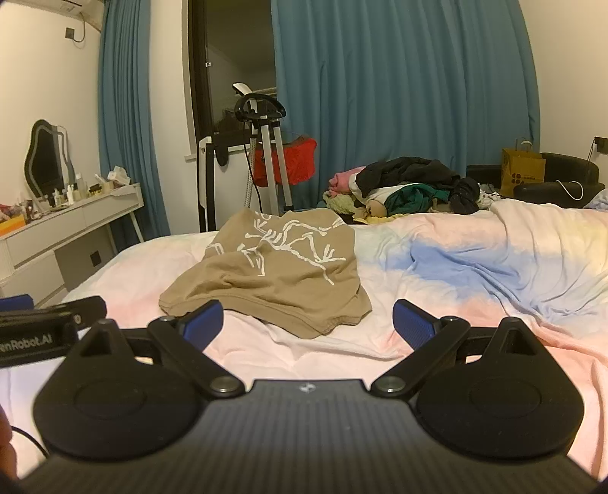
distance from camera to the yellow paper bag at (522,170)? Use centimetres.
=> 123.8 cm
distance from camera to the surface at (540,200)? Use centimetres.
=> 86.5 cm
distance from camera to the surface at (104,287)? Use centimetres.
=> 45.7 cm
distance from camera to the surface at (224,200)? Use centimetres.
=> 174.0 cm
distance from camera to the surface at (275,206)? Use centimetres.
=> 117.9 cm
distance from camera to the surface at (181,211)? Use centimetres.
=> 179.9 cm
